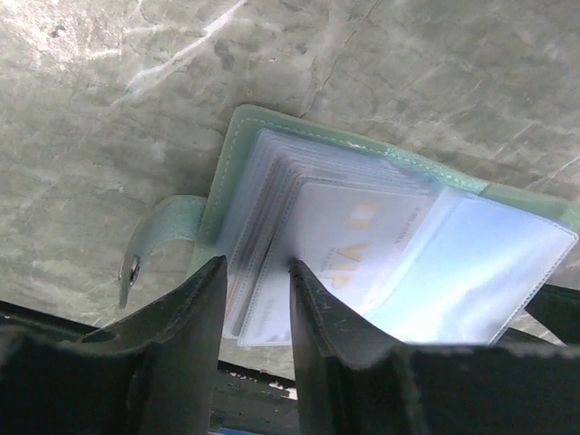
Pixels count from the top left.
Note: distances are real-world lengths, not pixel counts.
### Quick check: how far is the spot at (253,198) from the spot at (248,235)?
0.015 m

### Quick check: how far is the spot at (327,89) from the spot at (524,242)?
0.111 m

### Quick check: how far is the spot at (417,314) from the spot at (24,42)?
0.192 m

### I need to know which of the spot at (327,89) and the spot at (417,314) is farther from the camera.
the spot at (417,314)

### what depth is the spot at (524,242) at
0.172 m

